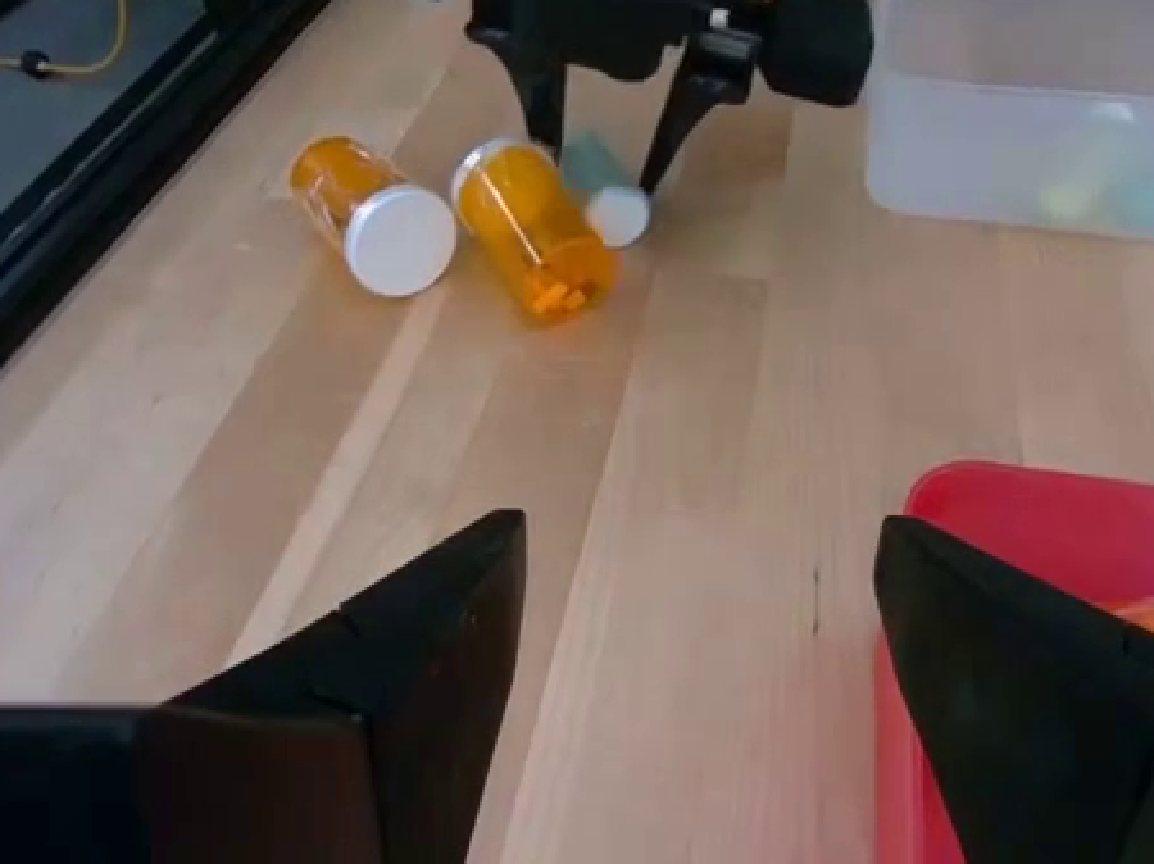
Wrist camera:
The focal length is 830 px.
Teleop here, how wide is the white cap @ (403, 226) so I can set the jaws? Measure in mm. 44 millimeters
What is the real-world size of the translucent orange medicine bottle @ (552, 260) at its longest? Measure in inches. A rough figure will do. 3 inches
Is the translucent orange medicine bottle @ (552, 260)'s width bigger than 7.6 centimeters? No
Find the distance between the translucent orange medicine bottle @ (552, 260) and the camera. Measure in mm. 318 millimeters
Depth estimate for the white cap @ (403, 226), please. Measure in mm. 323 millimeters
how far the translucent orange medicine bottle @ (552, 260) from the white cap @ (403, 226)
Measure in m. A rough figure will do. 0.06 meters
